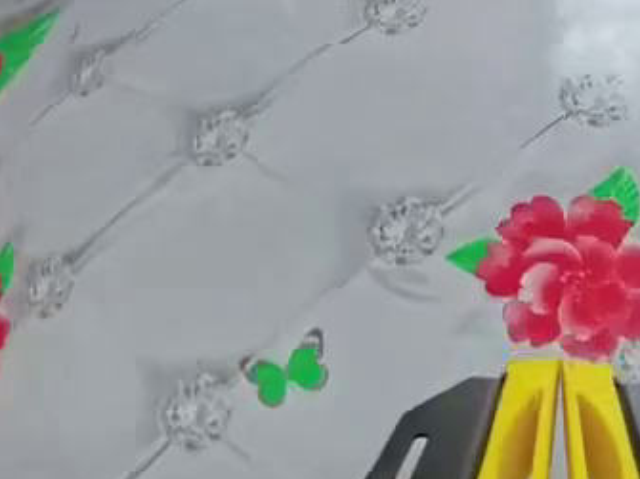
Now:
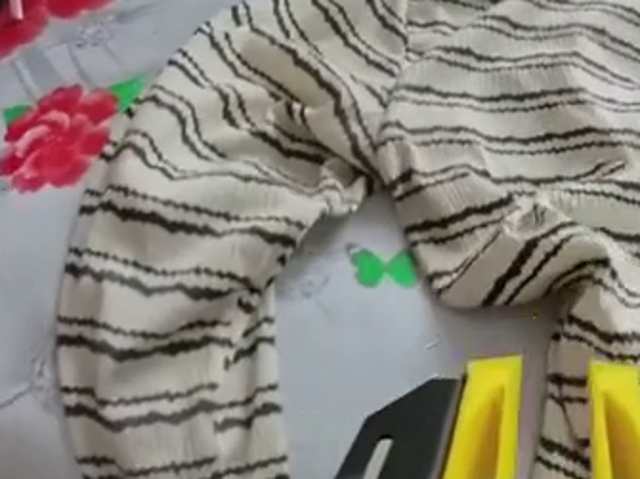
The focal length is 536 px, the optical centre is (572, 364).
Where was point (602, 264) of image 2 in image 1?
moved
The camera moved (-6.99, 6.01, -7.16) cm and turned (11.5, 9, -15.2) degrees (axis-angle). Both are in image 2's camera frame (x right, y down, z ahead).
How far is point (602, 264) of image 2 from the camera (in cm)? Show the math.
Match in image 1: it moved, so can't triangulate
Depth ≈ 30.0 cm
